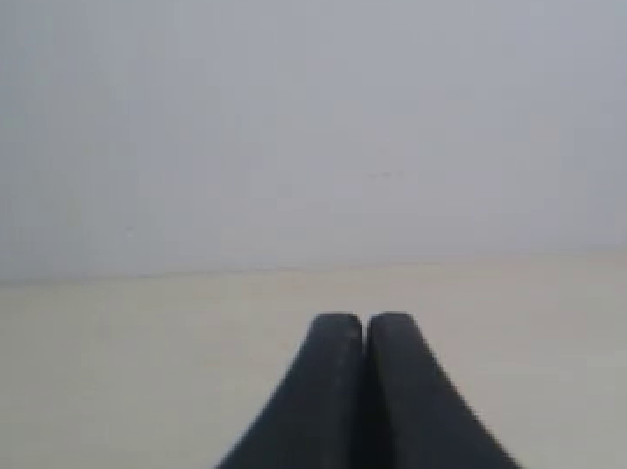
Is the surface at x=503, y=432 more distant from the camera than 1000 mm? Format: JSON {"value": false}
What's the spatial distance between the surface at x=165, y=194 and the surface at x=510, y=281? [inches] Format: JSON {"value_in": 11.4}
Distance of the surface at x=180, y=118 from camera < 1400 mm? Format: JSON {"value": true}
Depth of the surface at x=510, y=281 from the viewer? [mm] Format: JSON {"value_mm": 697}
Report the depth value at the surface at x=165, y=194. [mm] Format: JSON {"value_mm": 717}
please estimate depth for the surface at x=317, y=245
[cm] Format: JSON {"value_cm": 73.7}
